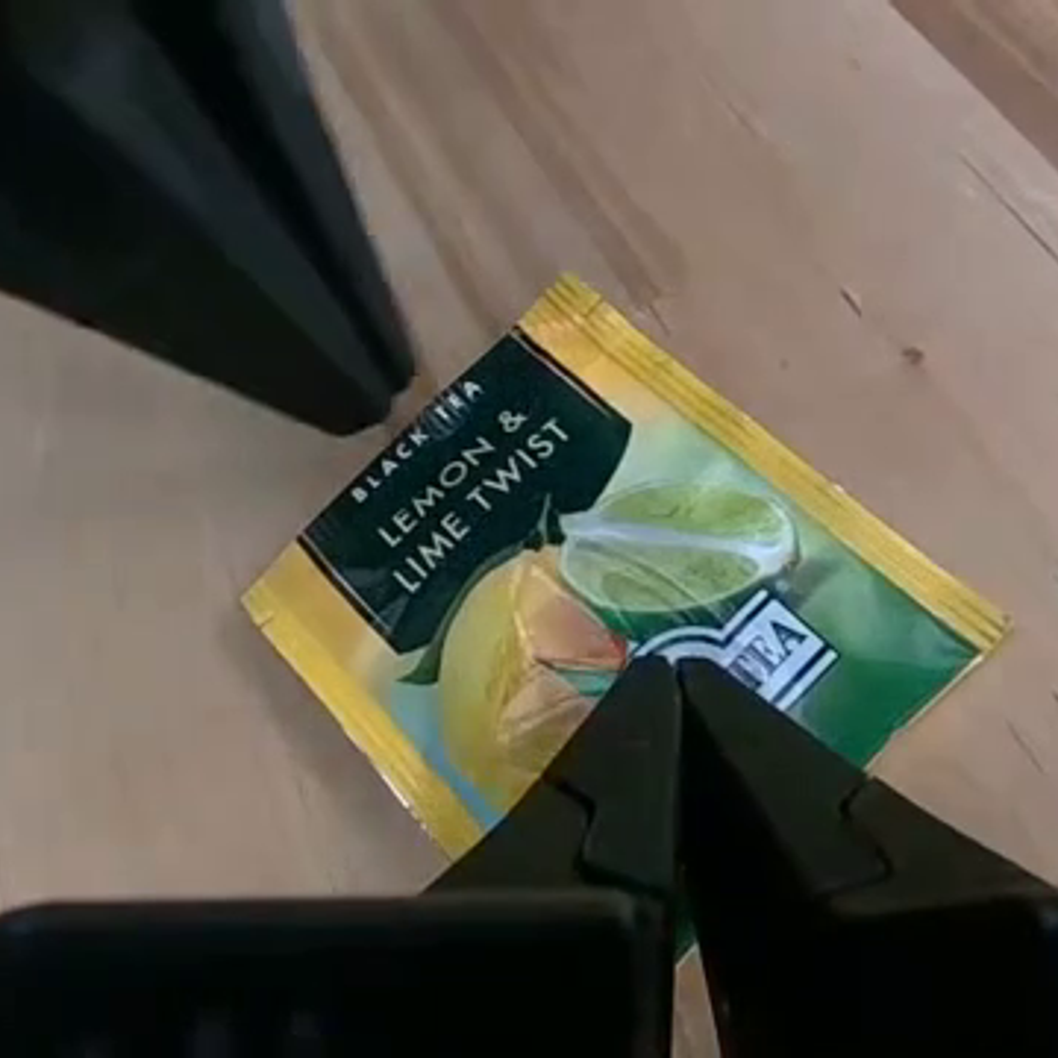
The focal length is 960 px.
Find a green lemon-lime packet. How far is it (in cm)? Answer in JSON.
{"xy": [583, 527], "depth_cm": 11.5}
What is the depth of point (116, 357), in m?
0.138
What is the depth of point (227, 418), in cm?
13.1
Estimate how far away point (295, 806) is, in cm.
11.2
